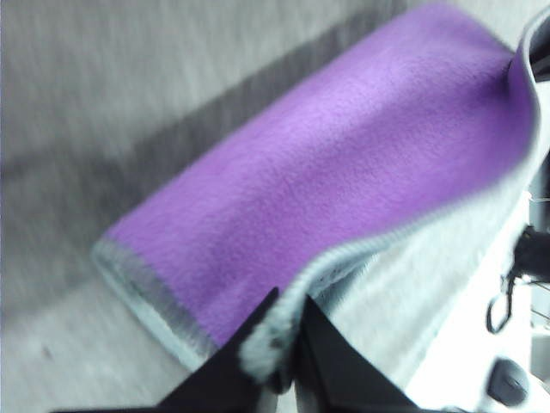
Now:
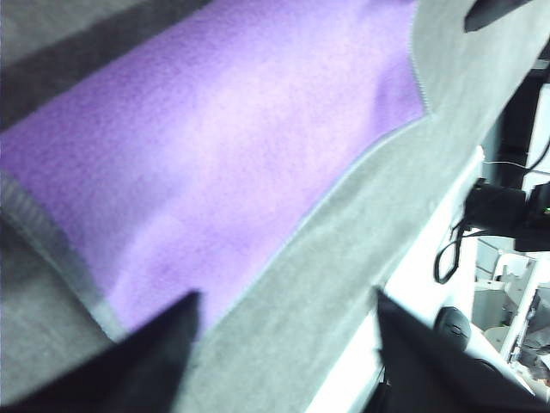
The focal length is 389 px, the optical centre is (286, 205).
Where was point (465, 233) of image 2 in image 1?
[516, 281]
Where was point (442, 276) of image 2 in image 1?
[494, 325]
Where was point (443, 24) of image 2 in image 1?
hidden
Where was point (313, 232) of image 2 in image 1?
[365, 290]
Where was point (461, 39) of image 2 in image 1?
hidden
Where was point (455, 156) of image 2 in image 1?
[500, 205]
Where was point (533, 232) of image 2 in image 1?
out of view
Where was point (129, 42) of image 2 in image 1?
[216, 144]
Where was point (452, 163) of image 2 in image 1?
[498, 213]
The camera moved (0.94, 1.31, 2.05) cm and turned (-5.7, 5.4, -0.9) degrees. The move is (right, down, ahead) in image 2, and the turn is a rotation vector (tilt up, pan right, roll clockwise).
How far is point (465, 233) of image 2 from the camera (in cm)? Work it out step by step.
Match in image 1: (516, 281)
Lens distortion: small
Corrected for the turn = (516, 281) rotated by (5.7, -5.4, 0.9) degrees = (465, 242)
Disparity in y = 242 - 233 = 9 px, too small to triangulate
Estimated depth ~ 53.1 cm
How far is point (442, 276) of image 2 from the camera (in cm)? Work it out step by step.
Match in image 1: (494, 325)
Lens distortion: small
Corrected for the turn = (494, 325) rotated by (5.7, -5.4, 0.9) degrees = (443, 282)
Disparity in y = 282 - 276 = 6 px, too small to triangulate
Estimated depth ~ 49.9 cm
